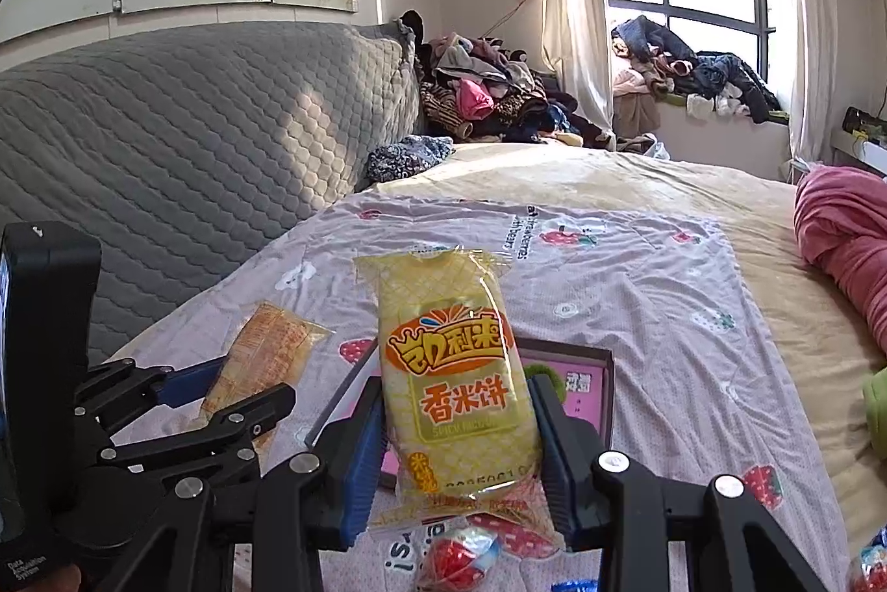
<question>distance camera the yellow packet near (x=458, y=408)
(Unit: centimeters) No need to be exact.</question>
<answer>~10 cm</answer>
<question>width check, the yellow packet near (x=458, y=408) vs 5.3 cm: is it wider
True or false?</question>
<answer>False</answer>
